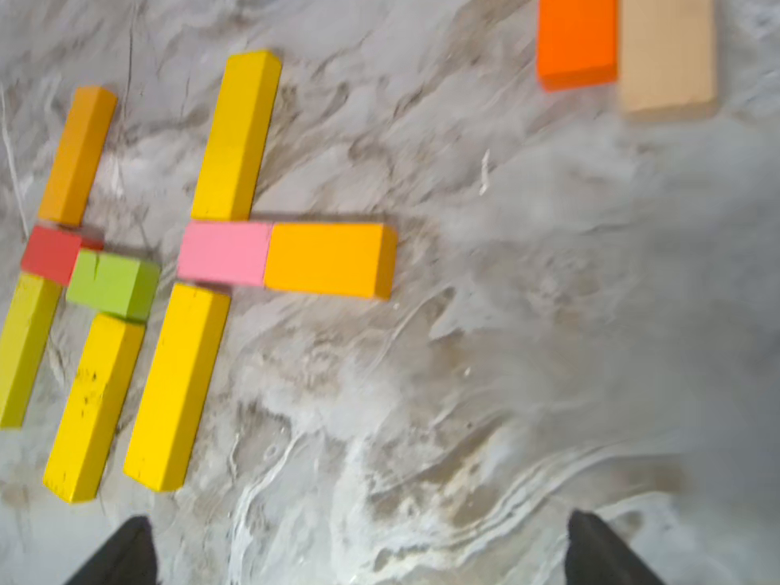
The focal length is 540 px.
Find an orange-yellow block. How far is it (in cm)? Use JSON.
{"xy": [323, 259], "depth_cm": 23.6}
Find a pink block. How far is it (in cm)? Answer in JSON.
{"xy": [223, 256], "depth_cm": 26.6}
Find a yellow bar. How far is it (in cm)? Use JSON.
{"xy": [90, 418], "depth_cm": 28.7}
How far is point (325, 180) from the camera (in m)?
0.27
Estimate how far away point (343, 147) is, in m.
0.27
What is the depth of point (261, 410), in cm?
25.1
